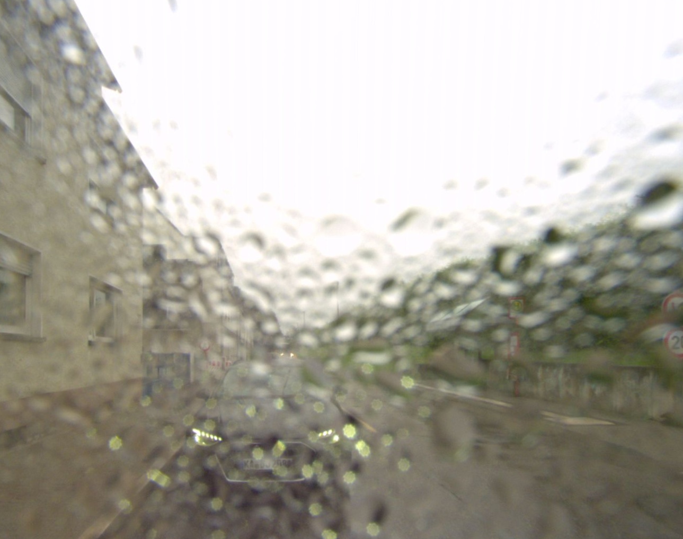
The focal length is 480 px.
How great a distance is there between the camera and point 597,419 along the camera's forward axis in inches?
446

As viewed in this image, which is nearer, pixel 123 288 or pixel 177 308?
pixel 123 288

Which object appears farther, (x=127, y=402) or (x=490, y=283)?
(x=490, y=283)

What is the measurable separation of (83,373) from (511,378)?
12.2 meters

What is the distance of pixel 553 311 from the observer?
58.5 ft

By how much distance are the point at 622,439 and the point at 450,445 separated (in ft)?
9.69

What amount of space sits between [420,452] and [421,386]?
43.5ft

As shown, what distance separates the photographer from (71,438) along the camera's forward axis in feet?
24.9

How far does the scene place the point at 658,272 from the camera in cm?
1286

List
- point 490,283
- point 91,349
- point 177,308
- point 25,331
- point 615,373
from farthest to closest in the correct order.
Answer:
point 177,308, point 490,283, point 615,373, point 91,349, point 25,331

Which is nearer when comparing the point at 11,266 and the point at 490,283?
the point at 11,266

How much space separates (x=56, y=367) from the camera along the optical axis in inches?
296

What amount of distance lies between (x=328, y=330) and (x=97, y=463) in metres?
70.8

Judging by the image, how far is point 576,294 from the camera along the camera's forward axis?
55.5ft

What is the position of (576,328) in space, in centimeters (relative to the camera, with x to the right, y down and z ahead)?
(737, 206, 1676)

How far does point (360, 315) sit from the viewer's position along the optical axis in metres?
49.1

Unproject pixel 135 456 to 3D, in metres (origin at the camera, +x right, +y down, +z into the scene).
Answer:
(-3.15, 2.83, 6.61)

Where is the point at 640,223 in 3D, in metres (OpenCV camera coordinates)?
(7.20, -0.95, 13.62)

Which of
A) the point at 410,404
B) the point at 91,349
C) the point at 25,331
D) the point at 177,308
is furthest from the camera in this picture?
the point at 177,308

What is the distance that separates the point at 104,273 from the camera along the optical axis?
1032 cm

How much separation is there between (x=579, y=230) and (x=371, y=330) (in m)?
30.1

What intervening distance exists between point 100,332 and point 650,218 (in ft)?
45.8

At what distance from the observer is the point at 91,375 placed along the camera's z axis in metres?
9.08
